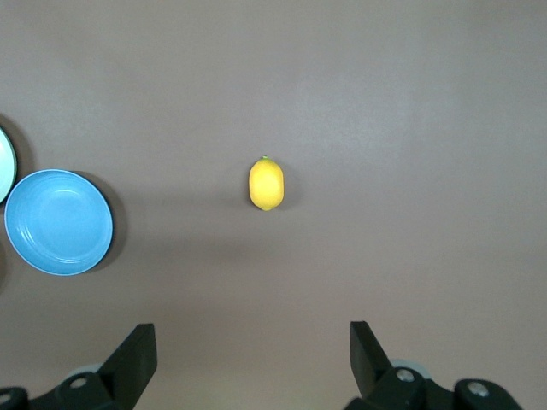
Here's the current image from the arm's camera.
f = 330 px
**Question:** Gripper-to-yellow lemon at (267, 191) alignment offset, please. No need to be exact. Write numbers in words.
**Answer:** zero centimetres to the right, then four centimetres up

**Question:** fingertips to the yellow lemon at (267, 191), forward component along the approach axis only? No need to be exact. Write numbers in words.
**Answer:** thirty-eight centimetres

